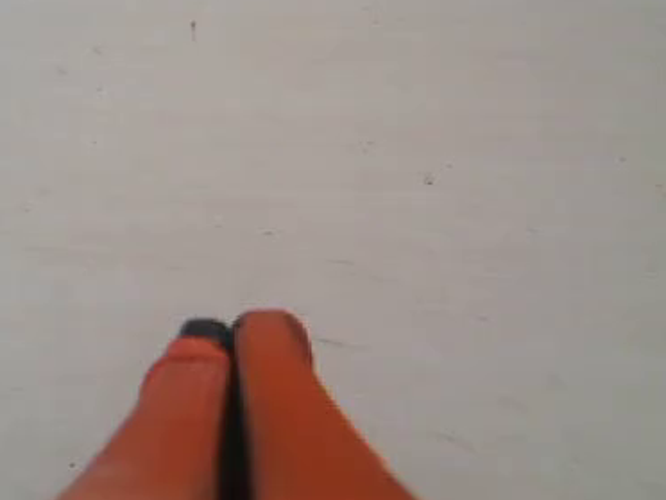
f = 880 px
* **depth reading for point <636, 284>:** 37.0 cm
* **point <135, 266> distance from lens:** 36.5 cm
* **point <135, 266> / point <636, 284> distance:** 20.1 cm
